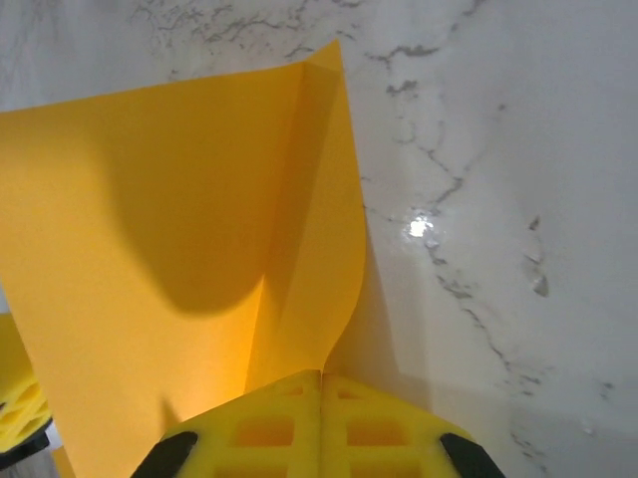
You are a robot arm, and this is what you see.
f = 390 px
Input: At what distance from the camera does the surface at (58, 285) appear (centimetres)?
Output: Roughly 8.5 centimeters.
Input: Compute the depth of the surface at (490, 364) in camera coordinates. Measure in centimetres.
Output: Roughly 6.9 centimeters.
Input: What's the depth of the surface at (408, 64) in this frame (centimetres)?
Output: Roughly 7.6 centimeters.
